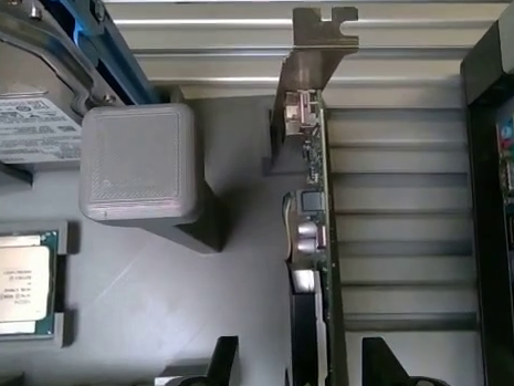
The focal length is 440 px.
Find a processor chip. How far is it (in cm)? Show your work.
Position in the image: (8, 278)
Edges: (7, 247), (7, 323)
Size in pixels = 323 - 247 = 76 px
Real size ≈ 3.9 cm
Distance from the camera = focal length × real size / size in pixels = 440 × 3.9 / 76 = 22.6 cm
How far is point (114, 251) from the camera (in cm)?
23.9
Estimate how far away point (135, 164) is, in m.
0.104
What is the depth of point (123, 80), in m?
0.162
